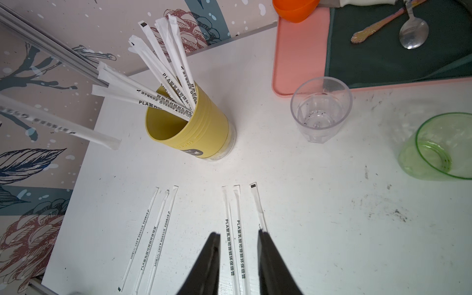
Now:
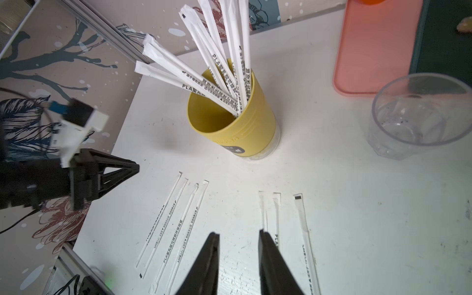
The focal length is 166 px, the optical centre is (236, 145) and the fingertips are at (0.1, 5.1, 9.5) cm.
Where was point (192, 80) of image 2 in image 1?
[147, 96]
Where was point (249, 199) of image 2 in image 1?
[214, 194]
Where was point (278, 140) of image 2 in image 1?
[234, 140]
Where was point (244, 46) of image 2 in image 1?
[185, 66]
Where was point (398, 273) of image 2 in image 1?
[327, 229]
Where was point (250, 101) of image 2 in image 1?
[196, 109]
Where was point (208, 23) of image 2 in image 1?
[155, 48]
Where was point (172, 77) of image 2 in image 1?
[129, 95]
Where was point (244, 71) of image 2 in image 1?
[189, 86]
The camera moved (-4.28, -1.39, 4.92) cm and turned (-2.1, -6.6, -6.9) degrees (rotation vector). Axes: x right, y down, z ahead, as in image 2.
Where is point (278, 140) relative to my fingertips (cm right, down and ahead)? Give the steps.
Match in image 1: (234, 140)
Lens distortion: small
Without the rotation = (234, 140) rotated by (2.1, 6.6, 6.9) degrees = (254, 135)
Parallax in x = 254 - 278 = -24 px
Pixels from centre = 254 - 236 = 18 px
Depth = (focal length · move right - pixels from centre · move ahead) / parallax = (166 · (-4.28) - 18 · 4.92) / (-24) = (-710.48 - 88.56) / (-24) = -799.04 / (-24) = 33.3 cm
Right of the camera = (x - centre x) · depth / focal length = (278 - 236) · 33.3 / 166 = 8.4 cm
Down from the camera = (y - centre y) · depth / focal length = (140 - 145) · 33.3 / 166 = -1.0 cm
From the fingertips = (right, down, depth) - fingertips = (8.4, -1.0, 33.3) - (0.1, 5.1, 9.5) = (8.3, -6.1, 23.8) cm
Would the fingertips close on that exact spot? no
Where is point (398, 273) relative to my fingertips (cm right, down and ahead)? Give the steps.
Match in image 1: (327, 229)
Lens distortion: small
Without the rotation = (327, 229) rotated by (2.1, 6.6, 6.9) degrees = (340, 239)
Parallax in x = 340 - 398 = -58 px
Pixels from centre = 340 - 236 = 104 px
Depth = (focal length · move right - pixels from centre · move ahead) / parallax = (166 · (-4.28) - 104 · 4.92) / (-58) = (-710.48 - 511.68) / (-58) = -1222.16 / (-58) = 21.1 cm
Right of the camera ≈ 20.7 cm
Down from the camera ≈ 15.2 cm
From the fingertips = (right, down, depth) - fingertips = (20.7, 15.2, 21.1) - (0.1, 5.1, 9.5) = (20.6, 10.1, 11.6) cm
Would the fingertips close on that exact spot? no
